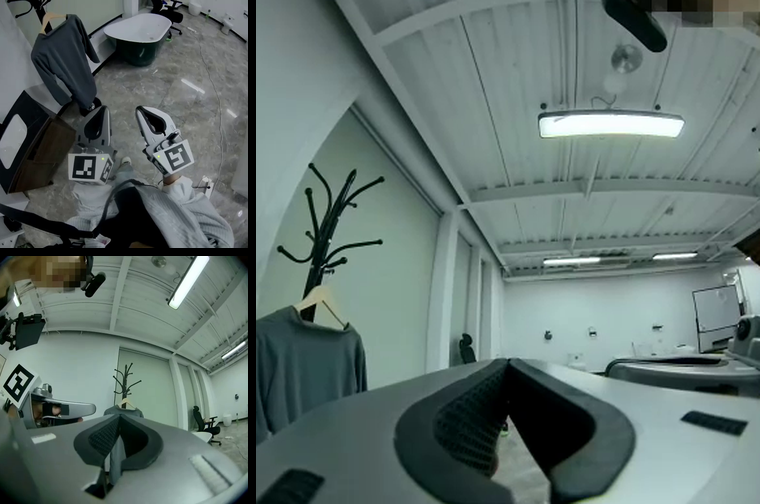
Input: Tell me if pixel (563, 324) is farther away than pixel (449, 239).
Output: yes
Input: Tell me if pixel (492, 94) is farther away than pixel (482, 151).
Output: no
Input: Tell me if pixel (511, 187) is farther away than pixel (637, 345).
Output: no
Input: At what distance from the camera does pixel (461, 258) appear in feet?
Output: 9.6 ft
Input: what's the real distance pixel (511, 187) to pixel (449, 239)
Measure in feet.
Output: 3.3 ft
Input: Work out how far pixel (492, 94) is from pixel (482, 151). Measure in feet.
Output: 2.0 ft
